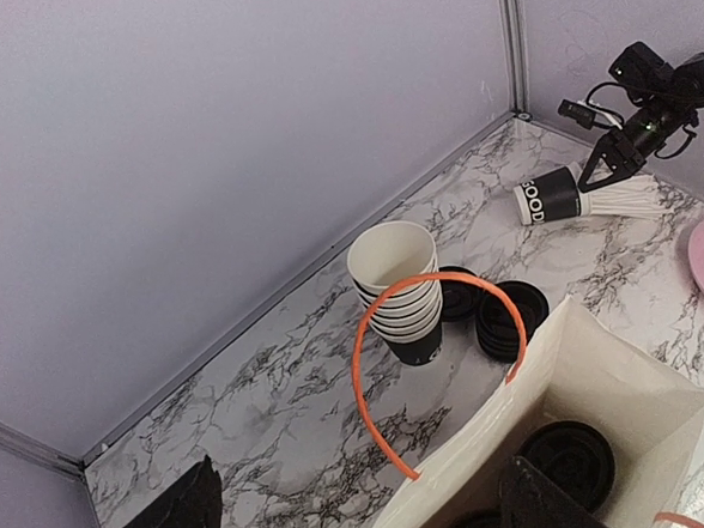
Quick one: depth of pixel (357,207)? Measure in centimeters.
I'd say 70.2 centimeters.
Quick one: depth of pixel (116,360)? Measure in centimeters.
I'd say 54.6 centimeters.
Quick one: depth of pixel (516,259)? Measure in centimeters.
I'd say 56.9 centimeters.
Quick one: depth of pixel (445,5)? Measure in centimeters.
I'd say 58.9 centimeters.
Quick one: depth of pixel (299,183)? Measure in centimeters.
I'd say 60.6 centimeters.
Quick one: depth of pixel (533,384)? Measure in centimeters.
I'd say 26.3 centimeters.
